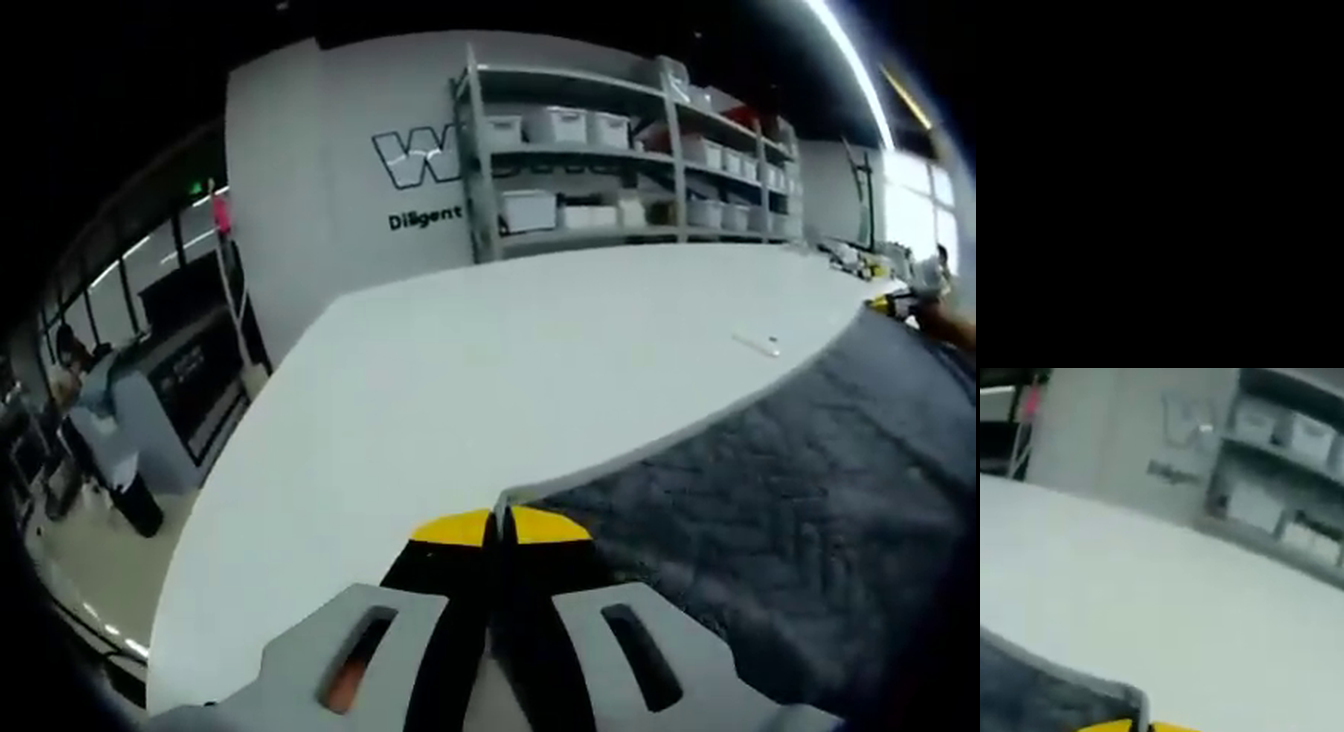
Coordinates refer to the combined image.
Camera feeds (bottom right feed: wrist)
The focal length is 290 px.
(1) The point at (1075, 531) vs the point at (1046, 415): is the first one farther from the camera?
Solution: No
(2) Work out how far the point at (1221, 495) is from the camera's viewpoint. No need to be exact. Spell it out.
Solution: Seven feet
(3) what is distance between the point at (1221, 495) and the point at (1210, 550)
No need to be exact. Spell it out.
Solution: Five feet
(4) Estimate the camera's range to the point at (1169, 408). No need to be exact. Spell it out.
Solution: Eight feet
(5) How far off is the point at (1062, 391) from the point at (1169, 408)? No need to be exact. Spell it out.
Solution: Three feet
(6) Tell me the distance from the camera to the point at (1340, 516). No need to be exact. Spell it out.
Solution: Seven feet
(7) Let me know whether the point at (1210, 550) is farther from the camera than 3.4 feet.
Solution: No
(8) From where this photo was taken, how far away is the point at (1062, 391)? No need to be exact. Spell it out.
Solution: Seven feet
